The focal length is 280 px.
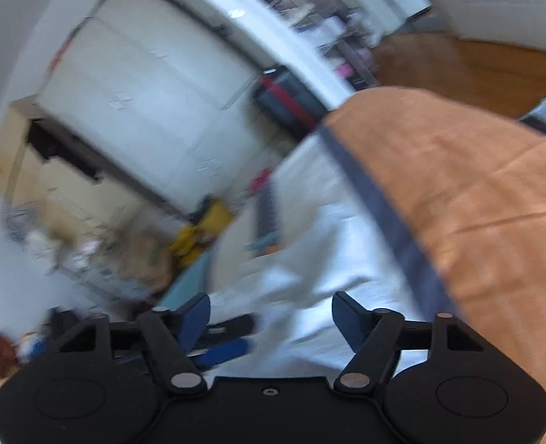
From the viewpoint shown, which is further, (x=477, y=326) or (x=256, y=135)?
(x=256, y=135)

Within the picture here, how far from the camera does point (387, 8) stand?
1780mm

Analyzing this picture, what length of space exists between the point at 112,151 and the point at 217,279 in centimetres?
165.7

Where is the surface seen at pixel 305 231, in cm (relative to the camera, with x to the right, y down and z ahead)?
(4.3, 1.2, 38.1)

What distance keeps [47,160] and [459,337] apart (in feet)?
6.35

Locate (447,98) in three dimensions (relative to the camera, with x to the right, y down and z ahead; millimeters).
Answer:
(756, -544, 989)

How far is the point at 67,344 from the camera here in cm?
6.3

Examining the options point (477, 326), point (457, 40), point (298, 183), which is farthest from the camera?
point (457, 40)

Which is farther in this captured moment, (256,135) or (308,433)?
(256,135)

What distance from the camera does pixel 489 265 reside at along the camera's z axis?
173 millimetres

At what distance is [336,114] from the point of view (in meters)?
0.54

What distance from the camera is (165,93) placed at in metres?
1.65

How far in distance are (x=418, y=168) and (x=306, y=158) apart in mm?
256

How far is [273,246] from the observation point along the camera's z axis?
1.398 feet

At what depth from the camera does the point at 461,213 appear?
0.22 m

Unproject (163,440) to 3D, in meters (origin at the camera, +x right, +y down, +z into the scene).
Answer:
(-0.019, 0.038, 0.037)

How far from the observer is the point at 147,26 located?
1436 millimetres

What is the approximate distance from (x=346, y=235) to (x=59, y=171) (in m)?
2.28

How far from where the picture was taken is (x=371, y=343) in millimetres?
71

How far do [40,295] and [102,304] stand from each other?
542 mm

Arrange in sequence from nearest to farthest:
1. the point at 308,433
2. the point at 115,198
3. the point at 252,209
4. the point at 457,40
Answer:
the point at 308,433
the point at 252,209
the point at 457,40
the point at 115,198

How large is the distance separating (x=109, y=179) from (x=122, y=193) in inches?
6.07
